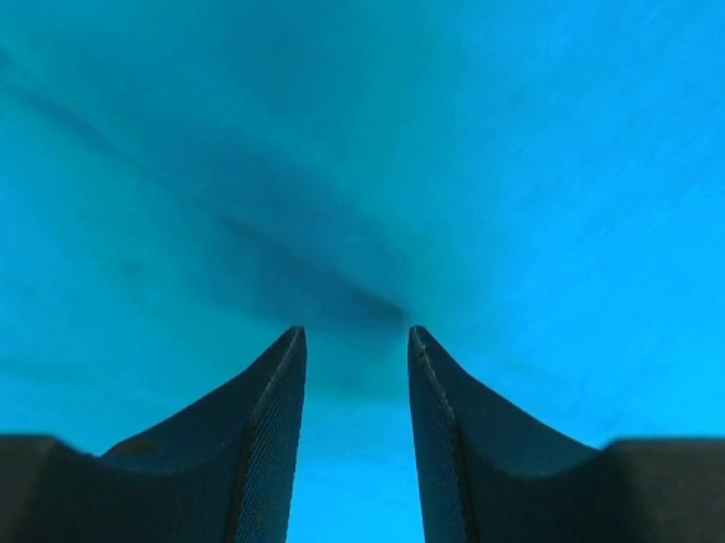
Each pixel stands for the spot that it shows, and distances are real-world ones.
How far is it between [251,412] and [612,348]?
11.5cm

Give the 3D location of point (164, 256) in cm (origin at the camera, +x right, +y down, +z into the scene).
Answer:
(-4.9, -0.4, 14.4)

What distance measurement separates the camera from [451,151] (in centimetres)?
12.5

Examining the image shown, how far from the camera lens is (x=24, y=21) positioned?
0.110m

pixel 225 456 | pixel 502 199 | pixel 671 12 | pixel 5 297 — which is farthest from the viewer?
pixel 5 297

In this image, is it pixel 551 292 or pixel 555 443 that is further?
pixel 551 292

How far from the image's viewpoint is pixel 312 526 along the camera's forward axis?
219 mm

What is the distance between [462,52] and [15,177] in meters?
0.102

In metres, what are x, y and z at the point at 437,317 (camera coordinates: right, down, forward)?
(0.020, 0.012, 0.157)

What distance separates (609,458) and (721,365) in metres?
0.160

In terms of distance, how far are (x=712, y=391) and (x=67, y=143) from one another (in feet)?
0.618

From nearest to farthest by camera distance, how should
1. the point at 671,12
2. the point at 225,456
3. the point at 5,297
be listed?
the point at 225,456 < the point at 671,12 < the point at 5,297

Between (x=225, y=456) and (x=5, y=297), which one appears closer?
(x=225, y=456)

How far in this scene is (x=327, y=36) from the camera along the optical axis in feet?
0.364

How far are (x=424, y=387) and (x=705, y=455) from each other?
7.8cm

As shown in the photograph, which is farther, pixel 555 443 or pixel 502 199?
pixel 502 199

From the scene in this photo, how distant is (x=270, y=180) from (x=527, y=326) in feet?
0.262

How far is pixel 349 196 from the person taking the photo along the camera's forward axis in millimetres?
133

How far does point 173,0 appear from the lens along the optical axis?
108 millimetres

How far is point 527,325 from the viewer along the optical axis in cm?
15.8

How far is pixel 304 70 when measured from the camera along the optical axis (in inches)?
4.53

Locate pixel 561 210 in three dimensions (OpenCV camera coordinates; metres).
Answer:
(0.046, -0.014, 0.135)

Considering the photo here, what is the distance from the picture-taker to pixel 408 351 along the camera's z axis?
5.96 inches
